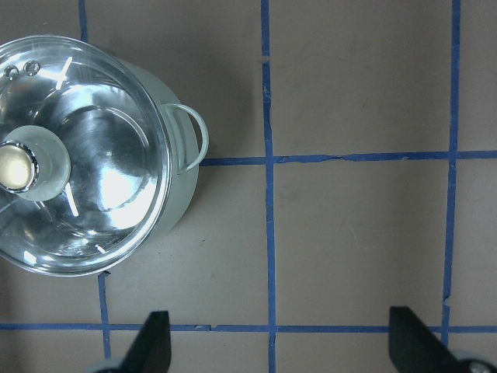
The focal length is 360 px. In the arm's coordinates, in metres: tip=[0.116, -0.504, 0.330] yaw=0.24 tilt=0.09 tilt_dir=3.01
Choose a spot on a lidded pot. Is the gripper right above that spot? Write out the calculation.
Lidded pot: pixel (181, 198)
Going straight down, the gripper lands at: (280, 214)
Gap right in the picture ≈ -0.113 m
Gap up in the picture ≈ 0.030 m
Picture right, in the arm's axes = (cos(yaw), sin(yaw)) = (cos(0.24), sin(0.24)) = (0.971, 0.238)
Picture up, in the arm's axes = (-sin(yaw), cos(yaw)) = (-0.238, 0.971)
Move = gap right × picture right + gap up × picture up = -0.113 × (0.971, 0.238) + 0.030 × (-0.238, 0.971) = (-0.117, 0.002) m
Goal = tip + move = (0.116, -0.504) + (-0.117, 0.002) = (-0.001, -0.502) m
Length of the move = √((-0.117)² + 0.002²) = 0.117 m
Lined up (within 0.02 m)? 0.117 ≥ 0.02, so no
